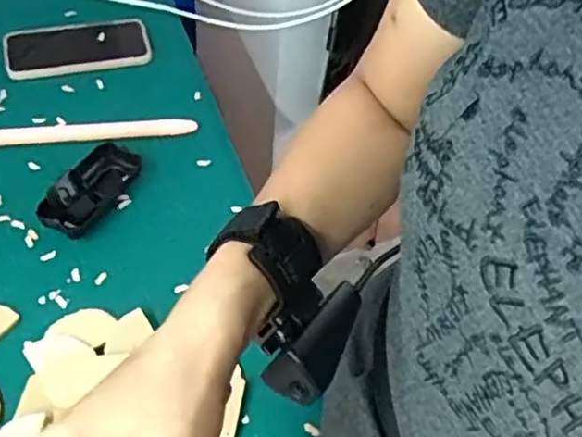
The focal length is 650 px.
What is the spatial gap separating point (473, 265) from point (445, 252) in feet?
0.043

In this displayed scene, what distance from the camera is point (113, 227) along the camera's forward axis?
23.99 inches

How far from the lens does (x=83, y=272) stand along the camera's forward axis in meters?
0.581

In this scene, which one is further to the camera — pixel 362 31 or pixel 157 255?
pixel 362 31

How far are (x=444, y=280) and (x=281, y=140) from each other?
92.8cm

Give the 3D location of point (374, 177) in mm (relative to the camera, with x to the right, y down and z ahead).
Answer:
(47, -23, 365)

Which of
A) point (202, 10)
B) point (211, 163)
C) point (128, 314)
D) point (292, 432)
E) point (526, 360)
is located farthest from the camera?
point (202, 10)

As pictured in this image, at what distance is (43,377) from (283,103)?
0.694 m

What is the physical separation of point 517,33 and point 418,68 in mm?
126

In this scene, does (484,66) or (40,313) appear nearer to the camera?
(484,66)

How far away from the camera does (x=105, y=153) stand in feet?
2.105

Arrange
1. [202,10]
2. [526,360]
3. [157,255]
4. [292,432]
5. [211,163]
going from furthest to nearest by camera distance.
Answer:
[202,10], [211,163], [157,255], [292,432], [526,360]

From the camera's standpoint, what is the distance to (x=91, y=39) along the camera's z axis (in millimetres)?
752

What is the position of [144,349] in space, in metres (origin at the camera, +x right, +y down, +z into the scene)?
(-0.065, 0.058, 0.288)

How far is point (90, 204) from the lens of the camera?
60.5cm

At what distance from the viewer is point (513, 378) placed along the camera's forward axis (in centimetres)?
21.4

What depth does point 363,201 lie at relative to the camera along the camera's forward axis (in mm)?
362

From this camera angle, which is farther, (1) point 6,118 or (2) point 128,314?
(1) point 6,118

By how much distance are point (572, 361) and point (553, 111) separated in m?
0.076

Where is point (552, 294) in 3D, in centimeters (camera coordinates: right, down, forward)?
(8.1, 2.4, 20.0)

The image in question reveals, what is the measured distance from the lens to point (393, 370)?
1.123 feet

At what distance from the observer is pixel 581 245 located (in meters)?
0.192

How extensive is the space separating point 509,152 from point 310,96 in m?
0.935
